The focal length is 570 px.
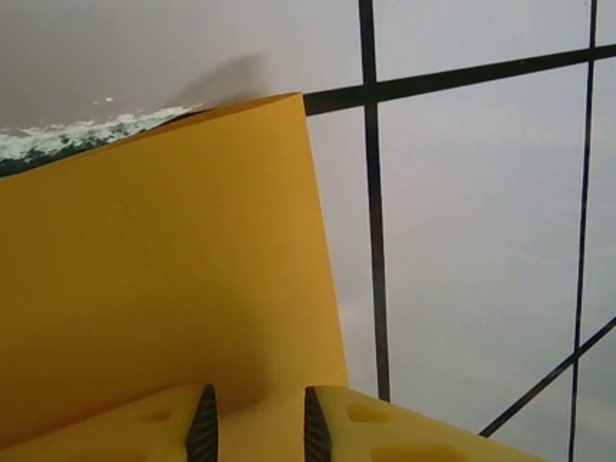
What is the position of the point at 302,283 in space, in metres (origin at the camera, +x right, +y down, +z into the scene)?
(-0.001, 0.009, 0.103)

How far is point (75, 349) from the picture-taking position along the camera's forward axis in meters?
0.07

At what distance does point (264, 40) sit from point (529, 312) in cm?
12.2

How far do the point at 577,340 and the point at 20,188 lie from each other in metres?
0.19

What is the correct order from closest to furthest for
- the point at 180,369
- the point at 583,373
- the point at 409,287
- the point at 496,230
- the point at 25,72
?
the point at 25,72, the point at 180,369, the point at 409,287, the point at 496,230, the point at 583,373

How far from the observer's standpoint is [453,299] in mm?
144

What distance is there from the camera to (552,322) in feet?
0.61

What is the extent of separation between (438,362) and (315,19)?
0.290 feet

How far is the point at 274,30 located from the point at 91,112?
0.04 m

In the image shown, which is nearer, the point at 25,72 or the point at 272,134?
the point at 25,72

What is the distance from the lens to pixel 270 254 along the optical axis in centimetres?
9.7

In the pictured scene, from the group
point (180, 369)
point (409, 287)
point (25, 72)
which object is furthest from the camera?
point (409, 287)

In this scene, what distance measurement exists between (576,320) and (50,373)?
17.6 centimetres

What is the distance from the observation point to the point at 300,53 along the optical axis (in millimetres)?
96

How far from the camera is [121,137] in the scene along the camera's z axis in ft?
0.25

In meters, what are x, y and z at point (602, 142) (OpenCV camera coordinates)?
(0.094, -0.029, 0.190)

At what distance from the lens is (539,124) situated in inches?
6.25

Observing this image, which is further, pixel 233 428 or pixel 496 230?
pixel 496 230

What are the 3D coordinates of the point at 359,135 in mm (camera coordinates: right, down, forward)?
(10, -18, 110)

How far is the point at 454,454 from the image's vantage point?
71 mm

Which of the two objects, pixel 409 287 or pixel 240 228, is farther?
pixel 409 287

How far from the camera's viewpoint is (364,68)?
0.11 m

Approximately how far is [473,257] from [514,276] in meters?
0.02
